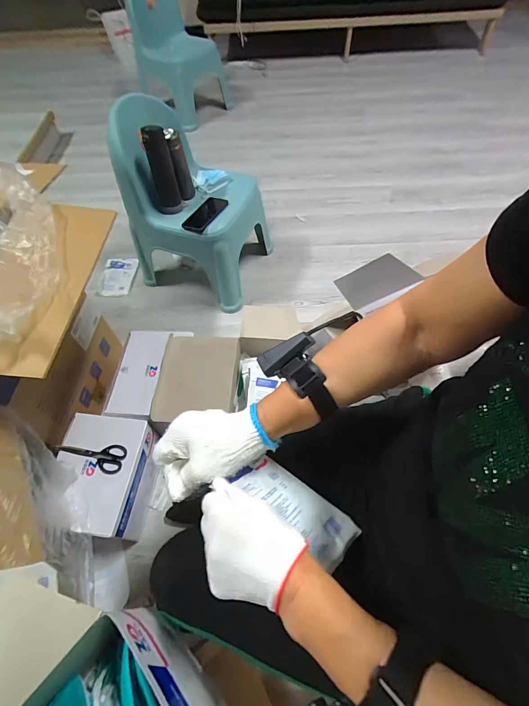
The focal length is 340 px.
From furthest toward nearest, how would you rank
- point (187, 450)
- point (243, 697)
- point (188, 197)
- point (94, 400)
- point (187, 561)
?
point (188, 197), point (94, 400), point (243, 697), point (187, 561), point (187, 450)

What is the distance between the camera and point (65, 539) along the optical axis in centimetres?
72.1

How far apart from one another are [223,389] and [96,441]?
0.334 metres

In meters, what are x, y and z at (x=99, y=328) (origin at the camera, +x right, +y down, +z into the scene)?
(-0.505, -0.073, 1.050)

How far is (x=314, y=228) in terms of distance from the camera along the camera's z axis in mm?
1595

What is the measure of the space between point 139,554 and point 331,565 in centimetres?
73.4

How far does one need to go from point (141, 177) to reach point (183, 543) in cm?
100.5

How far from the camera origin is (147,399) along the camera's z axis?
91.7 centimetres

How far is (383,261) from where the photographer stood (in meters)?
0.775

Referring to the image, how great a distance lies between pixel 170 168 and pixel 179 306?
1.560 ft

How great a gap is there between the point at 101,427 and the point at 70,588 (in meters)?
0.350

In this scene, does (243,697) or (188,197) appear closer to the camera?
(243,697)

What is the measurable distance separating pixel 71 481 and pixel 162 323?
658mm

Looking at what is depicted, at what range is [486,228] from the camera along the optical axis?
4.963 feet

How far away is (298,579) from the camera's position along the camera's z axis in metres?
0.290

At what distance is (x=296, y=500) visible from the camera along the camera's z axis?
1.330 feet

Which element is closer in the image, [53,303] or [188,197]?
[53,303]

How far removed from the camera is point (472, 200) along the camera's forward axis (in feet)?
5.471

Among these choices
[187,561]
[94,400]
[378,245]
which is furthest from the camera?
[378,245]

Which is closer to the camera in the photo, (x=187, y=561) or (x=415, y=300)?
(x=415, y=300)

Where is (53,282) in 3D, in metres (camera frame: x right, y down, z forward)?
(-0.370, -0.124, 0.604)

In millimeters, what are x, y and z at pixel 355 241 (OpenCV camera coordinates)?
(405, -495, 1529)

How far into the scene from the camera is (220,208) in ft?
3.709
